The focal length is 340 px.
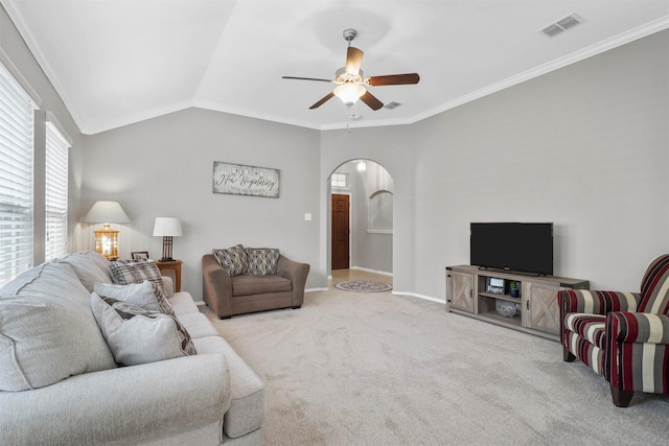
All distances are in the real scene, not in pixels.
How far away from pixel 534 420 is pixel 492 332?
1.79 meters

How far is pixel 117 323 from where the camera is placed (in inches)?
57.5

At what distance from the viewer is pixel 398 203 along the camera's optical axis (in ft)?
19.1

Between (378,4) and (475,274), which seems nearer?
(378,4)

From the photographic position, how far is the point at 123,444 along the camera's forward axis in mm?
1152

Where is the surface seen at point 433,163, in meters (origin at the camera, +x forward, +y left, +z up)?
(5.36, -1.54, 0.93)

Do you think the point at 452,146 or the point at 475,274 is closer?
the point at 475,274

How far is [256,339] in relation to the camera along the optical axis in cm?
345

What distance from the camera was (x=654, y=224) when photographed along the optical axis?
310 centimetres

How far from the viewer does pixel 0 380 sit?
3.49ft

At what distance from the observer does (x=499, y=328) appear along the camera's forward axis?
12.8 feet

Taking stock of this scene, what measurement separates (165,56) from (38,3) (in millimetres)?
1265

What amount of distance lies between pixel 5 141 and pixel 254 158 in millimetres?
3564

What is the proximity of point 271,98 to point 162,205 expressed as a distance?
6.99ft

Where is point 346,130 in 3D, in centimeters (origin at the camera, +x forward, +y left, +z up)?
(598, -21, 162)

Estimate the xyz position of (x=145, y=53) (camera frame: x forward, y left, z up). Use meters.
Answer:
(3.04, 1.67, 1.49)

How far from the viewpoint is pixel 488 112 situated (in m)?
4.57

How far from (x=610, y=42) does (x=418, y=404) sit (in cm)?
380

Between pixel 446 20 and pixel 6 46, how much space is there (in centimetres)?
316

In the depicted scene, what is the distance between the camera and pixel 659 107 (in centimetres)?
309

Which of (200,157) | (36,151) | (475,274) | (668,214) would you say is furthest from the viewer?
(200,157)

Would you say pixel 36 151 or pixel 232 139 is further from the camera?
pixel 232 139

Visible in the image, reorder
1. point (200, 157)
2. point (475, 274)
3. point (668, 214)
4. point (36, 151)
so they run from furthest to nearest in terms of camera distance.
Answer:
point (200, 157) > point (475, 274) > point (668, 214) > point (36, 151)
